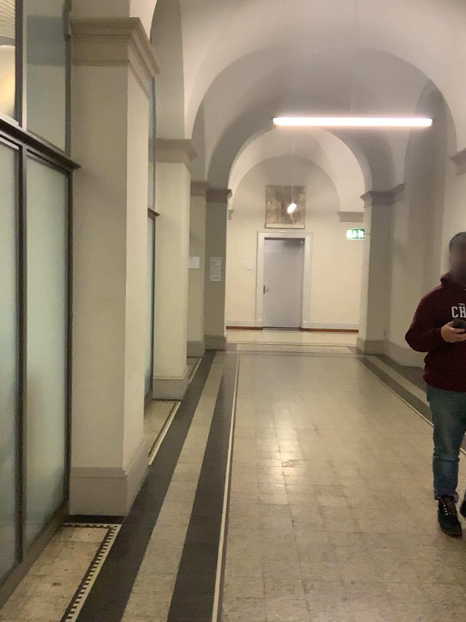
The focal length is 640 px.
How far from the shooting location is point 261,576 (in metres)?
3.24

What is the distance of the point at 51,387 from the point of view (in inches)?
156

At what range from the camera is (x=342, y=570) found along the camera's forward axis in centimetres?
332

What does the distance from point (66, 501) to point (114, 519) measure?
0.38 meters

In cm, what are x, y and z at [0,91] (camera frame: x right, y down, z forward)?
(-103, -98, 282)

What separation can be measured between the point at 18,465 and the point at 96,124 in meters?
2.06

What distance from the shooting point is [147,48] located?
4388 mm

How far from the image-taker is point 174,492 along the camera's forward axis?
4382 mm

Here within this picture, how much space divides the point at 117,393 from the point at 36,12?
2.22 m

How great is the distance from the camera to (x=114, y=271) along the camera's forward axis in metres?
3.97

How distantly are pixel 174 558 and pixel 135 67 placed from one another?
2.99 m

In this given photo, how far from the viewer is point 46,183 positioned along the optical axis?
142 inches

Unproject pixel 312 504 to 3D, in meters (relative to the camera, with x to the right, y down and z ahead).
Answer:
(0.53, 1.28, 4.22)

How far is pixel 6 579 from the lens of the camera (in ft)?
10.2

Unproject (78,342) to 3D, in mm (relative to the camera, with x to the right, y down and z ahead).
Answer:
(-967, 199, 3992)

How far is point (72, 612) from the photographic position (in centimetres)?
285
